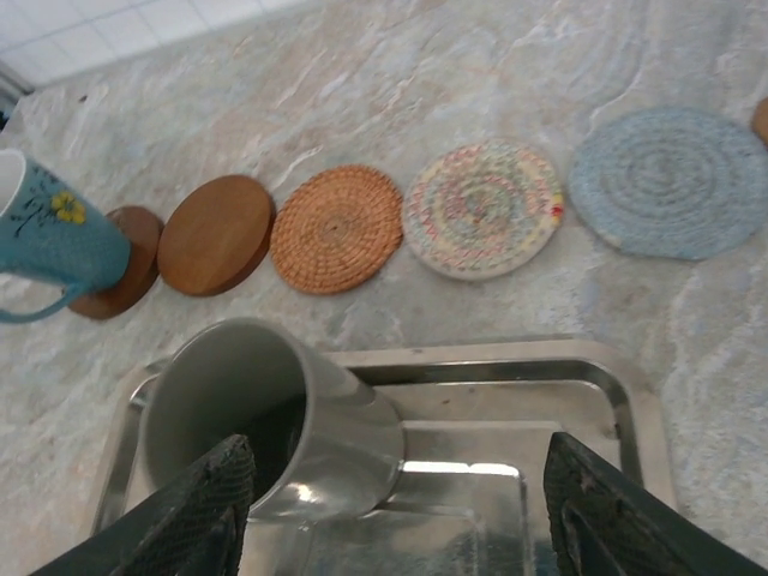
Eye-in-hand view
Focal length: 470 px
For someone behind the camera facing the same way, is the tray at [540, 371] on their right-hand side?
Answer:
Yes
Sliding the grey cup at [258, 409] straight sideways out of the frame, which way is the shorter trip, right or left?
Answer:
Left
Suppose a sheet of paper hides the photo's right half. Would most of the grey cup at [258, 409] be hidden?
Answer:
No
